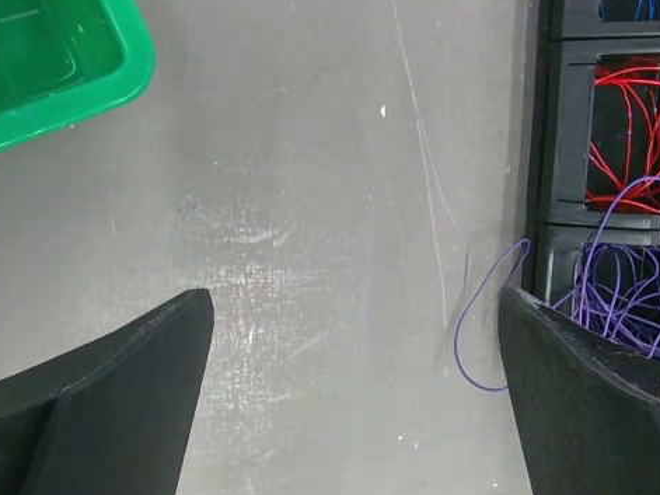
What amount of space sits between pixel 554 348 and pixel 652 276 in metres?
0.419

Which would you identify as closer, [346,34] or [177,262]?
[177,262]

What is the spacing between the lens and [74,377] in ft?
0.290

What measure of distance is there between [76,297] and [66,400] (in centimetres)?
19.3

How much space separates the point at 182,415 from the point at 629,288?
43.6cm

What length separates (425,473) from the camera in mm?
380

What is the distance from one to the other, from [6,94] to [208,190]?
0.095 metres

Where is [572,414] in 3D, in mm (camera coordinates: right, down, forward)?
(43, 30, 97)

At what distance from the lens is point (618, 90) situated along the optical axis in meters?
0.431

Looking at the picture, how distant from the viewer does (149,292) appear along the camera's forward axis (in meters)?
0.271

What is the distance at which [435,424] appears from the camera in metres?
0.378

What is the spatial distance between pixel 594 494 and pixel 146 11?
0.257 m

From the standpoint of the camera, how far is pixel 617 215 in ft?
1.144

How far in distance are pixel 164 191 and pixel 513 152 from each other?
0.243m

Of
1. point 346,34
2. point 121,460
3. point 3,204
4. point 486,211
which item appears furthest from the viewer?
point 486,211

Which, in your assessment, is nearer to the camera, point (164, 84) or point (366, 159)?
point (164, 84)

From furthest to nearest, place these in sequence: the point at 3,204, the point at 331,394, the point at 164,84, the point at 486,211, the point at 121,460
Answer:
the point at 486,211
the point at 331,394
the point at 164,84
the point at 3,204
the point at 121,460

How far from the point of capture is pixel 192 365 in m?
0.136

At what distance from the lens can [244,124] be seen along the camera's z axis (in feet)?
0.930

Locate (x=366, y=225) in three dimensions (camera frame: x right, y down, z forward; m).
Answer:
(0.022, -0.014, 0.329)

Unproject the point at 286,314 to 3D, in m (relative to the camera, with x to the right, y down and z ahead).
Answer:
(-0.024, 0.038, 0.310)

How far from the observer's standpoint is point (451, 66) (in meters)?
0.346

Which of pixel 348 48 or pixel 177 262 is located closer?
pixel 177 262
